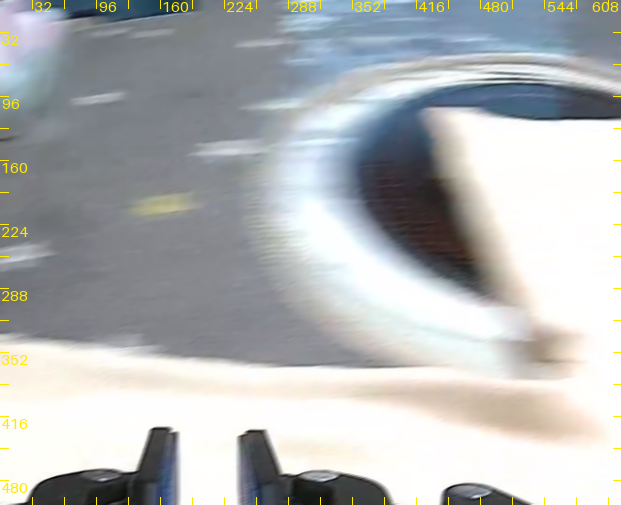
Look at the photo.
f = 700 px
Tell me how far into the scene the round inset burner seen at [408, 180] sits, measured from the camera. approx. 360 mm
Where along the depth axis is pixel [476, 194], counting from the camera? approx. 327 mm
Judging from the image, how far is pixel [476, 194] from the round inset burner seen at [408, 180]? approx. 45 mm
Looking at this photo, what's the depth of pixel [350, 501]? approx. 100 mm
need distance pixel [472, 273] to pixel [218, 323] approx. 111 mm
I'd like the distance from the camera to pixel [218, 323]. approx. 274 mm
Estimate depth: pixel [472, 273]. approx. 296 mm
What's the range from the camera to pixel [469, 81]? approx. 452 mm
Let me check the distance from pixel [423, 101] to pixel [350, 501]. approx. 366 mm
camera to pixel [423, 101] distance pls approx. 433 mm
